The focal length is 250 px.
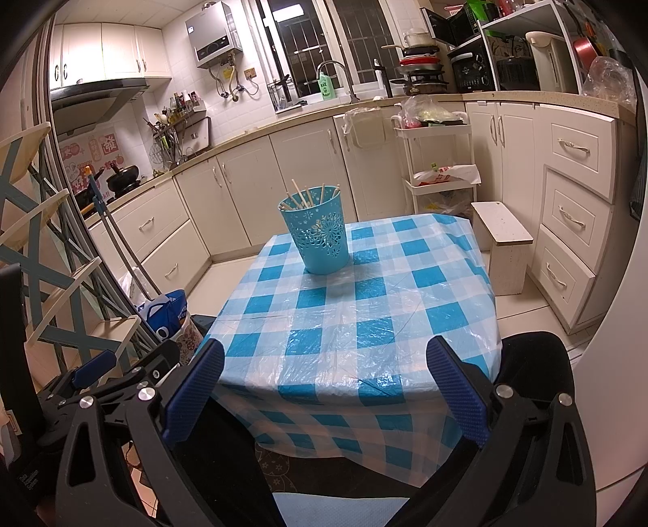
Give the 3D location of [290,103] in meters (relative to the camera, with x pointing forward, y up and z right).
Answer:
(1.558, 1.267, -0.260)

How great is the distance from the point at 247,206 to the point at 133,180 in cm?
86.7

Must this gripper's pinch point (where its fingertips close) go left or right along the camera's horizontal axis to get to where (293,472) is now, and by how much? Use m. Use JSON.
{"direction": "left", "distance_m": 0.082}

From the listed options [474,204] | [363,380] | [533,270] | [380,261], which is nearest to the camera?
[363,380]

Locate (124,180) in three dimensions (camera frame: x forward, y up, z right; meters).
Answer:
(1.147, 0.593, -1.306)

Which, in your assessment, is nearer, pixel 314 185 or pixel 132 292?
pixel 132 292

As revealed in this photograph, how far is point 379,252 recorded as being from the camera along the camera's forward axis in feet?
1.729

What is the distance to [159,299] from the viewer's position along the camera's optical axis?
28.75 inches

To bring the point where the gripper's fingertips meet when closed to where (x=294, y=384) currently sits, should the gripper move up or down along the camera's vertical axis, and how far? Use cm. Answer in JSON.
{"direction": "down", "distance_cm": 9.6}

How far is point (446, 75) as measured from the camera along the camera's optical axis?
3.449 ft

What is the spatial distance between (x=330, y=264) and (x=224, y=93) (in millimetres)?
1865

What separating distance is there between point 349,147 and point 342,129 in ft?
0.348

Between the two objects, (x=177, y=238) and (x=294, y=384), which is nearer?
(x=294, y=384)

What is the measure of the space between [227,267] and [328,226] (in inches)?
50.00

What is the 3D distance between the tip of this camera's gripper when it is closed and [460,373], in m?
0.072

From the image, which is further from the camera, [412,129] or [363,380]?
[412,129]

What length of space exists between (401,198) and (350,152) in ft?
1.266

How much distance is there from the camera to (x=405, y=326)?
0.993 ft

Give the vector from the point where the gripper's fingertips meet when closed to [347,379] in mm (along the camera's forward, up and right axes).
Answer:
(137, -87, 24)

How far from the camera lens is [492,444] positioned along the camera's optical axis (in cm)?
4.3

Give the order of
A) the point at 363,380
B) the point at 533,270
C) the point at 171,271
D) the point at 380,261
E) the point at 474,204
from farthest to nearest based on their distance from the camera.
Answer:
the point at 171,271 → the point at 474,204 → the point at 533,270 → the point at 380,261 → the point at 363,380

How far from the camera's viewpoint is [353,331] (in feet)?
1.033

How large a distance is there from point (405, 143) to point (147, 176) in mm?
1967

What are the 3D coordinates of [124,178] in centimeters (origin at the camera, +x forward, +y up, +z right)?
(113.5, 60.4, -130.7)

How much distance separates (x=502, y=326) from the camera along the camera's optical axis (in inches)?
27.83

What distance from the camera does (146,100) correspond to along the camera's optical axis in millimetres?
1313

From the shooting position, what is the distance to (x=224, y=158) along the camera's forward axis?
122.7cm
